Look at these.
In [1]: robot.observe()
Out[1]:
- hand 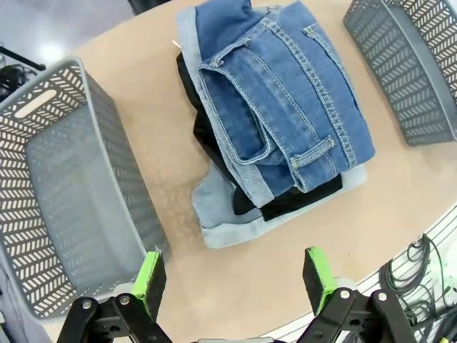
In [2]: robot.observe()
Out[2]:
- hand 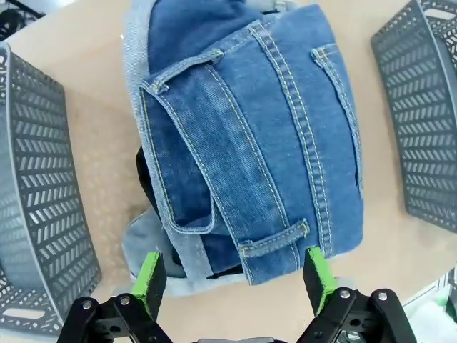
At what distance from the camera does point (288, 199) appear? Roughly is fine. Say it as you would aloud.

nineteen centimetres

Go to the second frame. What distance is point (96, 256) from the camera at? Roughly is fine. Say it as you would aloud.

thirty centimetres

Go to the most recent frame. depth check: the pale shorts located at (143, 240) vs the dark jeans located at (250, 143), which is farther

the pale shorts

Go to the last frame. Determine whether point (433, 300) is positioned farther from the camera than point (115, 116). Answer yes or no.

yes

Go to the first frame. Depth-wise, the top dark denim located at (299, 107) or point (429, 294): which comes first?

the top dark denim located at (299, 107)

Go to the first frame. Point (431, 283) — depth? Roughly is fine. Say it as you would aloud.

fifty-two centimetres

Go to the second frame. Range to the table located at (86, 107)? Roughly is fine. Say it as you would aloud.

twenty-nine centimetres

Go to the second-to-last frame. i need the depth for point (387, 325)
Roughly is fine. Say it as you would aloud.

seven centimetres

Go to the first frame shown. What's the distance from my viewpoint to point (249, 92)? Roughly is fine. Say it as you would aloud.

twenty-five centimetres

